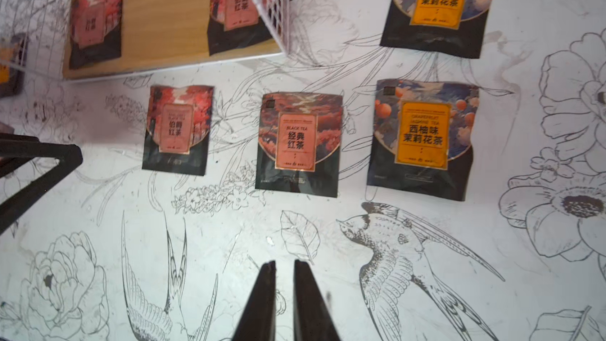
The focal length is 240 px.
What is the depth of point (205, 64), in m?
0.266
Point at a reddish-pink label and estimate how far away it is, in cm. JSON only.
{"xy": [295, 157], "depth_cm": 22.8}
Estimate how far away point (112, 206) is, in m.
0.278
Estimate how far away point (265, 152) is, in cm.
23.6
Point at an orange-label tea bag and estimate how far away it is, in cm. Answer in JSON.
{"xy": [424, 118], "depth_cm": 20.0}
